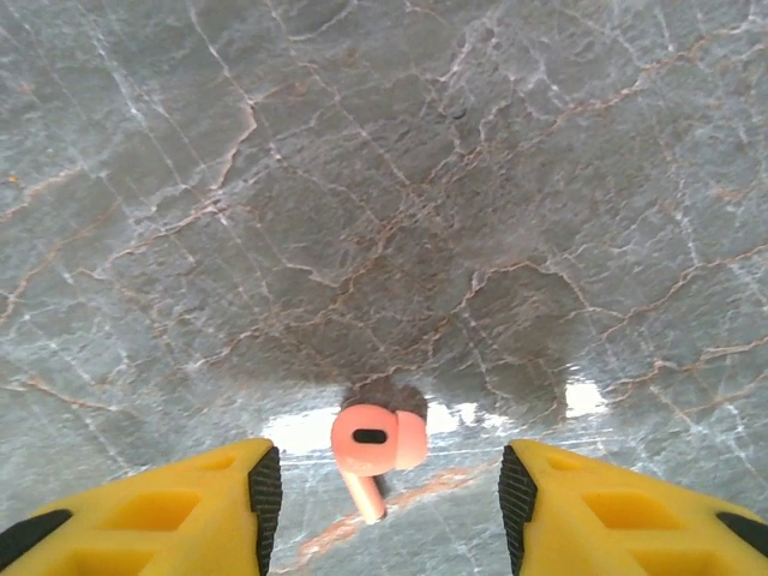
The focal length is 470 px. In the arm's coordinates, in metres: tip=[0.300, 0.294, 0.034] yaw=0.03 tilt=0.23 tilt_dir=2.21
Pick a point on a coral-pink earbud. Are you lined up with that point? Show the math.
Coral-pink earbud: pixel (376, 450)
Going straight down, the gripper lands at: (395, 436)
Gap right in the picture: about -0.004 m
Gap up in the picture: about -0.003 m
Picture right, in the arm's axes = (cos(yaw), sin(yaw)) = (cos(0.03), sin(0.03)) = (1.000, 0.030)
Picture up, in the arm's axes = (-sin(yaw), cos(yaw)) = (-0.030, 1.000)
Move = gap right * picture right + gap up * picture up = -0.004 * (1.000, 0.030) + (-0.003) * (-0.030, 1.000) = (-0.004, -0.003) m
New position = tip + move = (0.300, 0.294) + (-0.004, -0.003) = (0.296, 0.291) m
Length of the move = sqrt((-0.004)^2 + (-0.003)^2) = 0.005 m
Lined up (within 0.02 m)? 0.005 < 0.02, so yes
